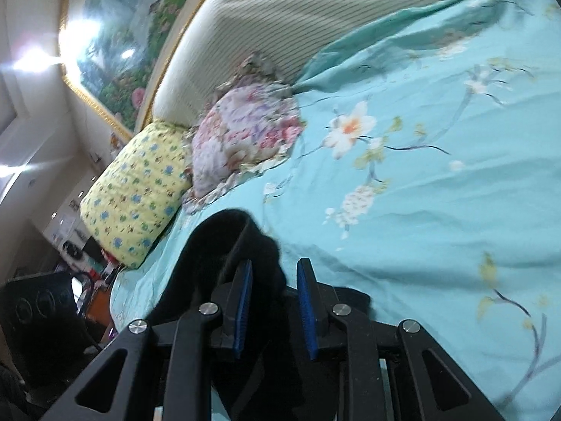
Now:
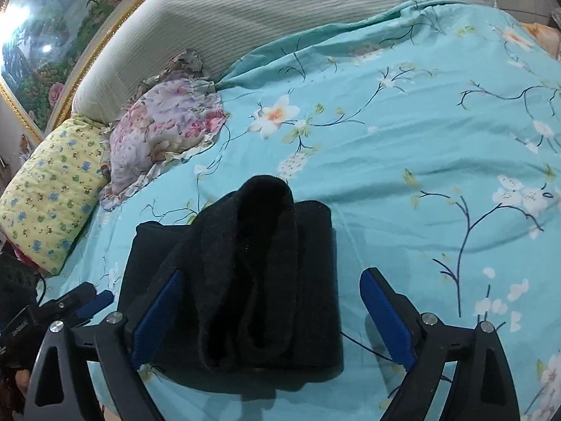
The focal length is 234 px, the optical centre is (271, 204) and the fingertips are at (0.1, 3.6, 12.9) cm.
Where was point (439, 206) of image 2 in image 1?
[509, 327]
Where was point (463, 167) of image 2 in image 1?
out of view
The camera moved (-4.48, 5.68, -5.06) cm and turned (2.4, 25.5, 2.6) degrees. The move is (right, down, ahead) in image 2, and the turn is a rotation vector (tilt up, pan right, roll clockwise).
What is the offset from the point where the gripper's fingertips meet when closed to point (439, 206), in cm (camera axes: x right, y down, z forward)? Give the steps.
In image 1: (509, 327)
Lens distortion: too large to triangulate
Depth ≈ 14.7 cm
Right of the camera ≈ 12.9 cm
Down from the camera ≈ 0.1 cm
From the fingertips = (right, down, depth) - fingertips = (12.9, 0.1, 14.7) - (0.1, 3.6, 12.9) = (12.8, -3.5, 1.8) cm
If I closed now, would that point be between the fingertips? no
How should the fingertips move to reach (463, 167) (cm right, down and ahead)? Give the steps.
In image 1: out of view, so can't triangulate
Depth ≈ 14.8 cm
Right of the camera ≈ 16.4 cm
Down from the camera ≈ -3.2 cm
From the fingertips = (right, down, depth) - fingertips = (16.4, -3.2, 14.8) - (0.1, 3.6, 12.9) = (16.3, -6.8, 1.9) cm
If I closed now, would that point be between the fingertips? no
